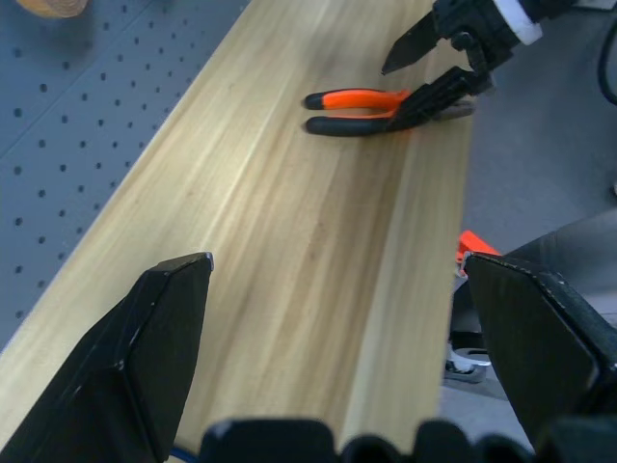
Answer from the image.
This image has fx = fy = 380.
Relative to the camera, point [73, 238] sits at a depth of 0.292 m.
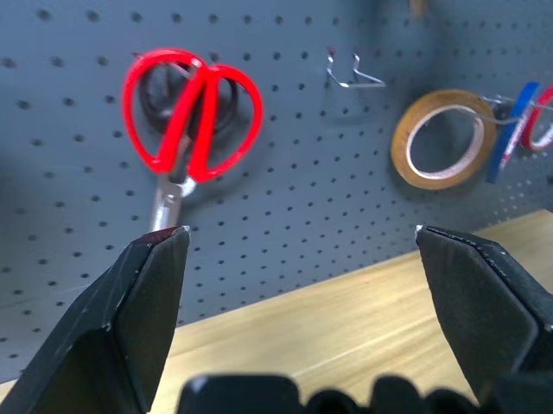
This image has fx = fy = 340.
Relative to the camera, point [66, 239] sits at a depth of 0.258 m.
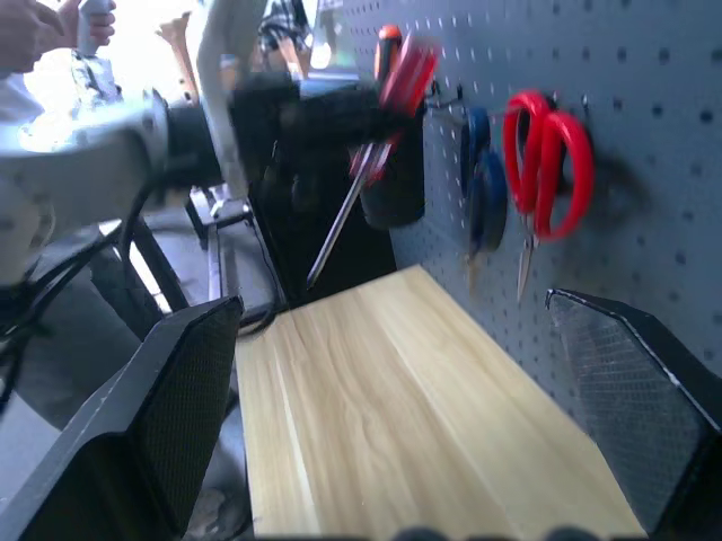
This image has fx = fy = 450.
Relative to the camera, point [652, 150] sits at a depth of 0.210 m.
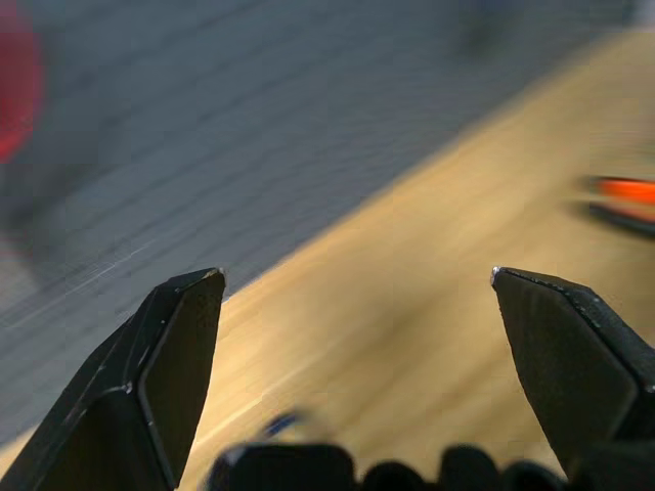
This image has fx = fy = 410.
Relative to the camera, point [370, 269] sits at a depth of 0.338 m.
